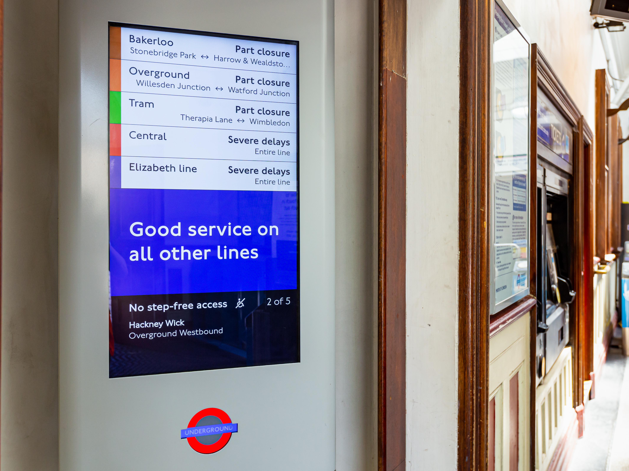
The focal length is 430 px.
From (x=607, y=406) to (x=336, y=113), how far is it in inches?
145

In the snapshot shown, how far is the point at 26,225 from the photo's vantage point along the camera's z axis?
607 millimetres

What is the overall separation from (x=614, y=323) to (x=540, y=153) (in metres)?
4.68

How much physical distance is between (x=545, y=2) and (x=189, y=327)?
7.27ft

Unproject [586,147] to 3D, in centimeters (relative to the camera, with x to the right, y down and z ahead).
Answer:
(219, -71, 340)

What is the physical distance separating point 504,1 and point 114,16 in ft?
4.26

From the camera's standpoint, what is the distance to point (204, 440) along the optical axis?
66cm

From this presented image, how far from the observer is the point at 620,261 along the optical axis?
5.59 m

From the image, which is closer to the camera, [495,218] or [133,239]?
[133,239]

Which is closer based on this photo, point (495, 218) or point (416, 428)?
point (416, 428)

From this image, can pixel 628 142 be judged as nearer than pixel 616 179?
No

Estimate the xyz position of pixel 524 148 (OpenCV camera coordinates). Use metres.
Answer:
(0.83, -0.34, 1.67)

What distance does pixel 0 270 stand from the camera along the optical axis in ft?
1.27

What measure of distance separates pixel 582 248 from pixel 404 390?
8.08 feet

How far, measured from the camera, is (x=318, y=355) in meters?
0.72

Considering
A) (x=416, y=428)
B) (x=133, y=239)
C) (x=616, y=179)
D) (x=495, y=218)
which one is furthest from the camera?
(x=616, y=179)

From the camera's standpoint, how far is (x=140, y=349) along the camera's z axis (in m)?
0.64

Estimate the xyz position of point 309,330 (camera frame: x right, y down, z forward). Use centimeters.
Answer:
(-1, 16, 72)

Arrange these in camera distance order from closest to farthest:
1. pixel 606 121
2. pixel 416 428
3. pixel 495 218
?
pixel 416 428 < pixel 495 218 < pixel 606 121

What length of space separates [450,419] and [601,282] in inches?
159

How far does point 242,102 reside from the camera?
0.69 metres

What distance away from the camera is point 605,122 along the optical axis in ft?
13.0

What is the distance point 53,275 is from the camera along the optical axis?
643 mm
